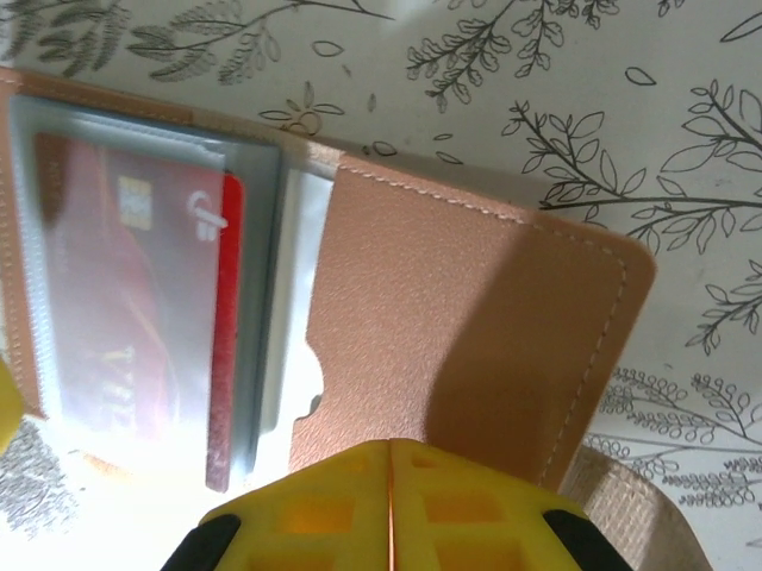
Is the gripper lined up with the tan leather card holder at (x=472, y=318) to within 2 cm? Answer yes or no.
No

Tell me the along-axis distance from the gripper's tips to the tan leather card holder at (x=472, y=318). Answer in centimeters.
1.0 cm

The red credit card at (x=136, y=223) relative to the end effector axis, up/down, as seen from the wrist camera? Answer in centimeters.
4.1 cm up

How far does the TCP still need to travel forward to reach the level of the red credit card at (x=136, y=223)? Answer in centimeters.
2.9 cm

